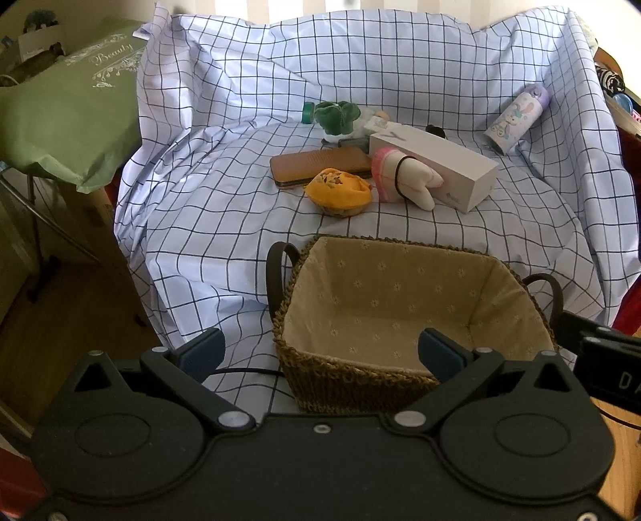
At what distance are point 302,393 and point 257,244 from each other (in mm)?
185

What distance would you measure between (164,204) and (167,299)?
0.499 ft

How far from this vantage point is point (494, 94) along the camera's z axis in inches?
19.05

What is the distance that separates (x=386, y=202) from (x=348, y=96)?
1.108ft

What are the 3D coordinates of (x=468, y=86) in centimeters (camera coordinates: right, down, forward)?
(30.5, -36.9, 49.7)

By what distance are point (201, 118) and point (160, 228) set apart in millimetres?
277

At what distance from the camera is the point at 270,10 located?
483mm

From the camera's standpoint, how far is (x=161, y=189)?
0.407m

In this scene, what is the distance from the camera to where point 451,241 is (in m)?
0.327

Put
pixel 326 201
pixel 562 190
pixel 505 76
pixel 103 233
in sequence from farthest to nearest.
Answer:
1. pixel 103 233
2. pixel 505 76
3. pixel 562 190
4. pixel 326 201

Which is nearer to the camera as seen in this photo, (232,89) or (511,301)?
(511,301)

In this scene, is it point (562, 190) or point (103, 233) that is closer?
point (562, 190)

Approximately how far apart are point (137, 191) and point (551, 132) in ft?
2.520

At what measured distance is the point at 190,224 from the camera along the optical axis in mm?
365

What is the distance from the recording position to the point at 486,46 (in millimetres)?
434

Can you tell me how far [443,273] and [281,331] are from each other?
20.8 centimetres

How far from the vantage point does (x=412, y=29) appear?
1.480 feet

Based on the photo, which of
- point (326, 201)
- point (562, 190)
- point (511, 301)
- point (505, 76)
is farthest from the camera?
point (505, 76)

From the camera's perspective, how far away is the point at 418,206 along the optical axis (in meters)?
0.364

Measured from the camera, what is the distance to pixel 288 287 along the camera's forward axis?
247 millimetres

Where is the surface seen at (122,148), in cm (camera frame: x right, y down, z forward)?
(-28.7, -16.1, 33.3)

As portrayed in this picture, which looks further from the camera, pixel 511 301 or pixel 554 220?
pixel 554 220

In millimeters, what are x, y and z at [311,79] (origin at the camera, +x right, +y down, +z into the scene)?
(-27, -379, 541)
